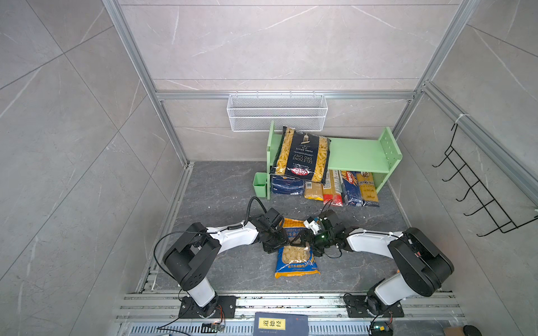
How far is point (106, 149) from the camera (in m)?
0.686
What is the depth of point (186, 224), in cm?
97.2
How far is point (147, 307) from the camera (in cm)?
76.5
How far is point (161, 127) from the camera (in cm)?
103.8
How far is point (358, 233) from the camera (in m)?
0.637
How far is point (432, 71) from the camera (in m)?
0.849
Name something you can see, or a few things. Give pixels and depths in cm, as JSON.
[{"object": "white wire mesh basket", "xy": [250, 116], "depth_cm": 89.7}, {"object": "small green cup", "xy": [259, 181], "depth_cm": 108.9}]
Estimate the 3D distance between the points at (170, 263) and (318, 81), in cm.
87.7
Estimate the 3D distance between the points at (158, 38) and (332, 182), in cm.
90.5
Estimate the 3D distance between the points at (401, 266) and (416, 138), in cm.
75.2
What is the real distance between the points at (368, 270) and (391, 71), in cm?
84.5
